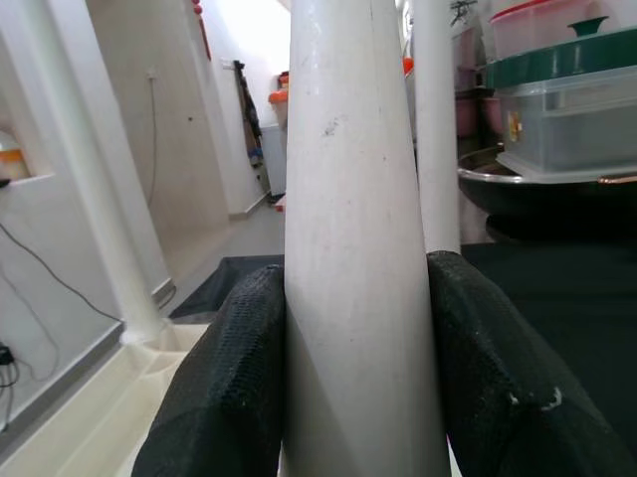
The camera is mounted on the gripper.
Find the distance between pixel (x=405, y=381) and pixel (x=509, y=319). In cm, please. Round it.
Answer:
About 2 cm
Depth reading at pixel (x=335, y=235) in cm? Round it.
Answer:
About 8 cm
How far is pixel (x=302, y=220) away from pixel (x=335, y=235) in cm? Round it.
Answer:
About 1 cm
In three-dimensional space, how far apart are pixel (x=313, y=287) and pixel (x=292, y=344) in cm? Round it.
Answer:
About 1 cm
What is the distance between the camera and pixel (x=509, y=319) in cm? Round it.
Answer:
About 7 cm
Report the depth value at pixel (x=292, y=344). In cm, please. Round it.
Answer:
About 8 cm
